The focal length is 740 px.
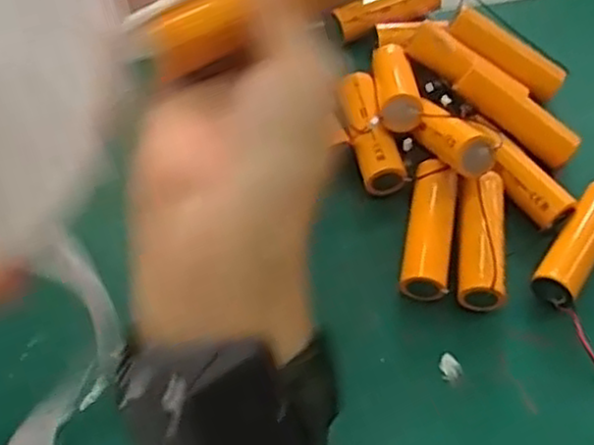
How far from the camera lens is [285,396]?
168 mm

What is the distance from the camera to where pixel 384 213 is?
0.38 meters

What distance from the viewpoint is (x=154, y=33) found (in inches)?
9.28

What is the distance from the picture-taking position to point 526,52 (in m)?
0.41

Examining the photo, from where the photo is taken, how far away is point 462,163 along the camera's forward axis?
345 millimetres

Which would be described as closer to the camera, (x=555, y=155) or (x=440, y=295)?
(x=440, y=295)

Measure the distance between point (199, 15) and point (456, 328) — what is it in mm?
190

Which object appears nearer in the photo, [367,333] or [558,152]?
[367,333]

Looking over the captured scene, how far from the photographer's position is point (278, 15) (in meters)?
0.25

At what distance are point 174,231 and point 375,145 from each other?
19.5 centimetres

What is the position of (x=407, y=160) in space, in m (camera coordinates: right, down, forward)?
(0.058, -0.033, 0.386)

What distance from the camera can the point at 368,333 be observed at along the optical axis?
0.34 metres

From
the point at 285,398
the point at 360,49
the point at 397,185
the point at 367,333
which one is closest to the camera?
the point at 285,398

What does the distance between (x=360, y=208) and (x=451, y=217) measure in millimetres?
48

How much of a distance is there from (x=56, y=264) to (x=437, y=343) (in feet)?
0.62

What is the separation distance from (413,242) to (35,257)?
0.19m

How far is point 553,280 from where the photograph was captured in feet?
1.14

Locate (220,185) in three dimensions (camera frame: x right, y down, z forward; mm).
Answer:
(-21, -10, 203)

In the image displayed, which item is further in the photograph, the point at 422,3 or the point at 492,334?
the point at 422,3

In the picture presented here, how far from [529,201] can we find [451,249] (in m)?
0.05

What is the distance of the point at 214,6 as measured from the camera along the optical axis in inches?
9.69

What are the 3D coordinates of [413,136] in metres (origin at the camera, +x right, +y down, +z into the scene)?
(0.060, -0.044, 0.377)

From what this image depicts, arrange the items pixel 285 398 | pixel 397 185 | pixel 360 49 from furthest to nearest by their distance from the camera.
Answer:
1. pixel 360 49
2. pixel 397 185
3. pixel 285 398
